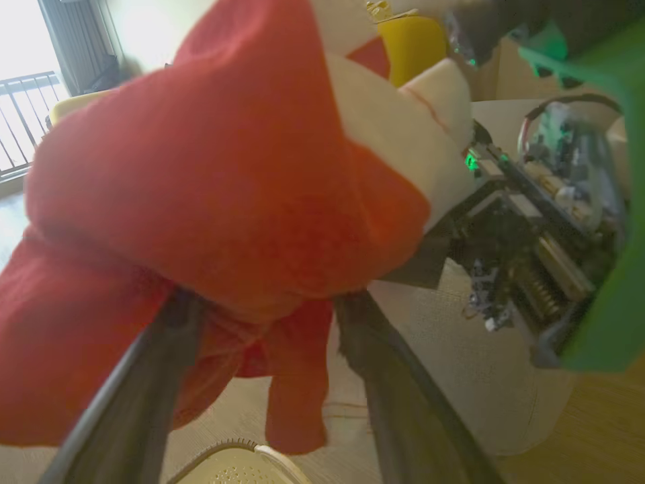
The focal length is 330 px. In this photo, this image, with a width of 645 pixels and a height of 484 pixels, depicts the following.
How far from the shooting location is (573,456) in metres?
0.548

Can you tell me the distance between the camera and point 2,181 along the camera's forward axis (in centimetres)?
248.1

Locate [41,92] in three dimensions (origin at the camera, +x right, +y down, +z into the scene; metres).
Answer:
(-2.652, -1.426, 2.721)

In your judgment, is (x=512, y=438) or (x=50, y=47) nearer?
(x=512, y=438)

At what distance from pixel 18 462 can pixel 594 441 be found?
104.8 centimetres

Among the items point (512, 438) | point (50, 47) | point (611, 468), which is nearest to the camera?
point (512, 438)

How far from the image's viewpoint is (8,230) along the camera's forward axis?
1.740m

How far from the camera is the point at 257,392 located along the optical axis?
0.690 metres

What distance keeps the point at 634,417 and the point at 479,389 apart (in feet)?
1.335

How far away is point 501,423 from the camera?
416mm

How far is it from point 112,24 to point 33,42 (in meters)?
0.754

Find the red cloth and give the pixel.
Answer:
(201, 175)

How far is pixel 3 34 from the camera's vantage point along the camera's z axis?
2400 mm

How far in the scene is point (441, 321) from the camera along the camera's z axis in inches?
15.83

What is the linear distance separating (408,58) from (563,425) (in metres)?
1.189

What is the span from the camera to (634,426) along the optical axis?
576mm

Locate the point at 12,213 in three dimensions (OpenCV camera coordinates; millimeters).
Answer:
(-2172, -197, 2015)

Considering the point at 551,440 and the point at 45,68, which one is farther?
the point at 45,68
